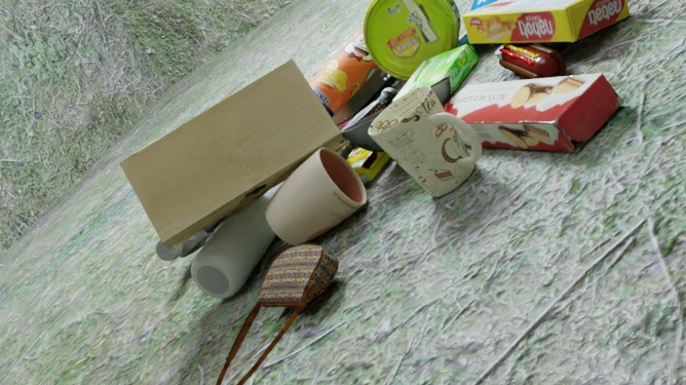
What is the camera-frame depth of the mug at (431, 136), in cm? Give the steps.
Opposite edges: (391, 102), (469, 177)
Physical span across the view ≈ 11.2 cm
Span in the image = √((469 − 391)² + (177 − 102)²) = 108 px
Focal length ≈ 940 px
Distance = focal length × physical span ÷ span in the image = 940 × 11.2 ÷ 108 = 97.5 cm
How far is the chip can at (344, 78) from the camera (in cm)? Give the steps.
Opposite edges: (361, 33), (336, 124)
Physical span across the view ≈ 14.7 cm
Span in the image = √((361 − 336)² + (124 − 33)²) = 94 px
Distance = focal length × physical span ÷ span in the image = 940 × 14.7 ÷ 94 = 147.0 cm
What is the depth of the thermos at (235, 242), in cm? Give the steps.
Opposite edges: (280, 185), (196, 285)
Physical span across the view ≈ 17.3 cm
Span in the image = √((280 − 196)² + (285 − 185)²) = 131 px
Distance = focal length × physical span ÷ span in the image = 940 × 17.3 ÷ 131 = 124.1 cm
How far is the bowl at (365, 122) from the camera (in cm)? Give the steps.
Opposite edges: (355, 147), (446, 78)
Physical span across the view ≈ 13.9 cm
Span in the image = √((446 − 355)² + (147 − 78)²) = 114 px
Distance = focal length × physical span ÷ span in the image = 940 × 13.9 ÷ 114 = 114.6 cm
